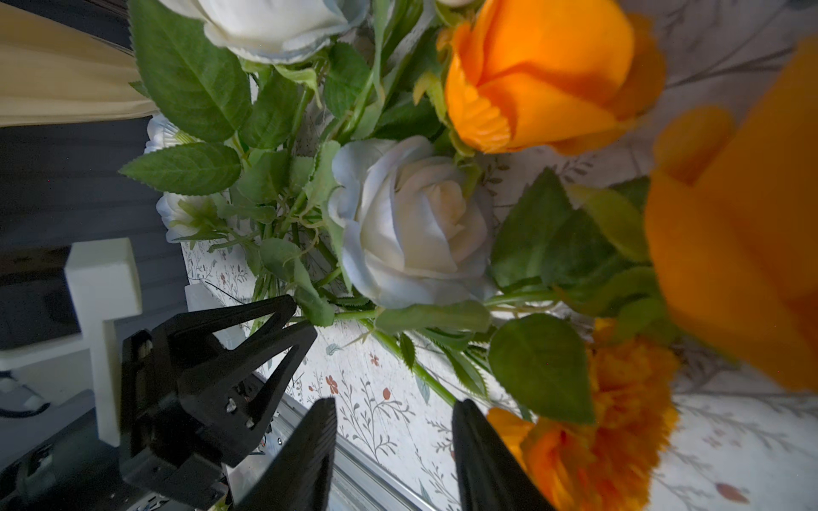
In this photo, the way the white rose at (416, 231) must go, left or right, to reach the marigold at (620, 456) is right.
The marigold is the target; the vertical direction the white rose needs to travel in the image is down.
